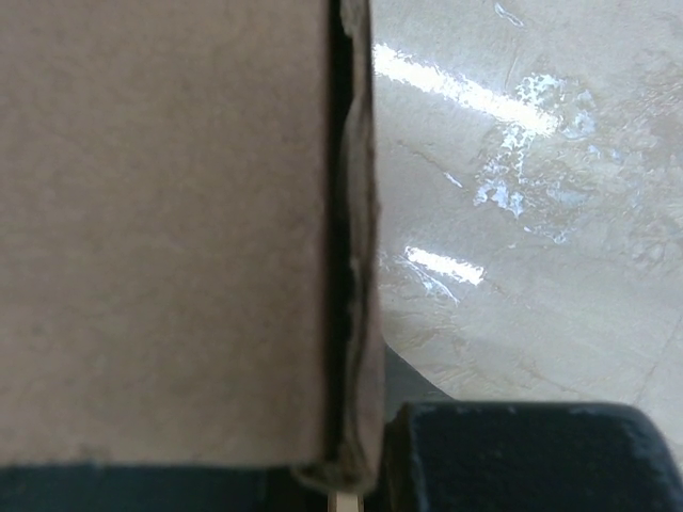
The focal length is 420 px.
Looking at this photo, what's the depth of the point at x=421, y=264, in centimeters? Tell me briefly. Seen from the camera, the point at x=421, y=264 lies at a depth of 25 centimeters.
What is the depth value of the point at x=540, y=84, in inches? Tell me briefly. The point at x=540, y=84 has a depth from the camera of 9 inches.
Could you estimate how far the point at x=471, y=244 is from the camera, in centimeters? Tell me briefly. The point at x=471, y=244 is at a depth of 25 centimeters.
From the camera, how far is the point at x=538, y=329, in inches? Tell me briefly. Measured from the camera, the point at x=538, y=329 is 11 inches away.
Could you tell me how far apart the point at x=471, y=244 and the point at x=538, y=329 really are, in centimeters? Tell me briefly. The point at x=538, y=329 lies at a distance from the point at x=471, y=244 of about 7 centimeters.
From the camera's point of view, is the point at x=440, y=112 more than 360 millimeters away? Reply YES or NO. NO.
